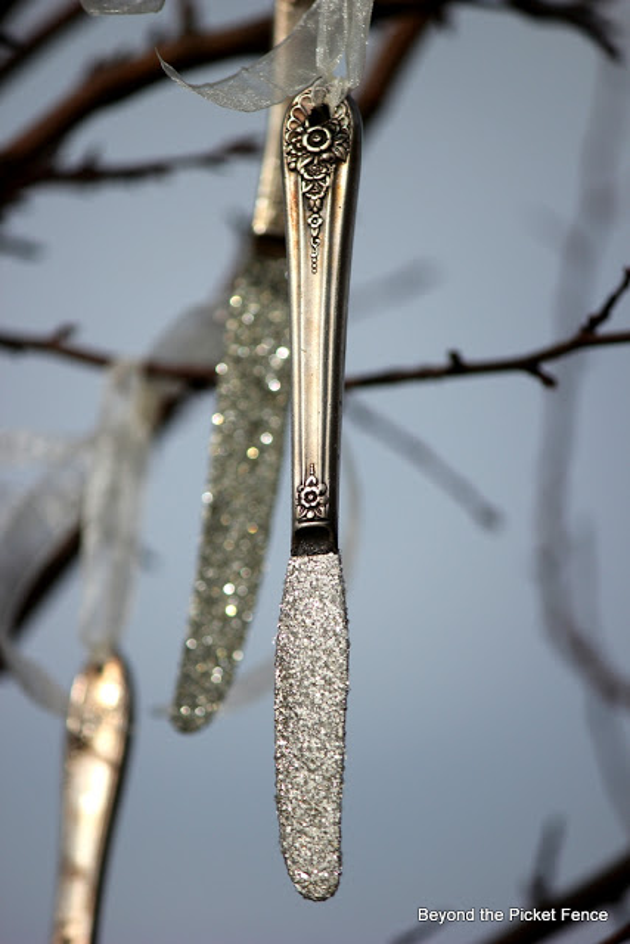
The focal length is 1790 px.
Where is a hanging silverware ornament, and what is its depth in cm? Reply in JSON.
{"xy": [317, 490], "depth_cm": 47.6}
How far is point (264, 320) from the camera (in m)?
0.670
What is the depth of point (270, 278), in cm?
66.0
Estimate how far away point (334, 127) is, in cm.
49.6
